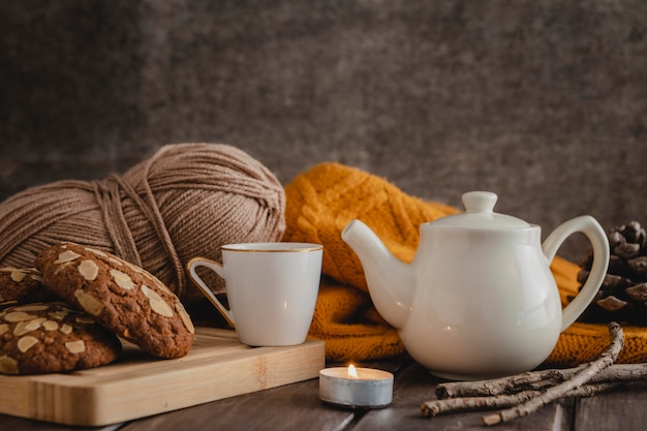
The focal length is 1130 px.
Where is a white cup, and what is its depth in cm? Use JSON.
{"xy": [267, 289], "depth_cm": 65.7}
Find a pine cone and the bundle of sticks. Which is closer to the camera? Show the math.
Pine cone: at (620, 278), depth ≈ 73.3 cm
Bundle of sticks: at (536, 386), depth ≈ 61.1 cm
Compare the depths: 61.1 < 73.3
Closer: bundle of sticks
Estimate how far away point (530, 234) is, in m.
0.639
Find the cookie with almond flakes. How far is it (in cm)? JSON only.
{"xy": [119, 298], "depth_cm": 59.7}
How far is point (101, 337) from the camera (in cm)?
59.8
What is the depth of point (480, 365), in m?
0.628
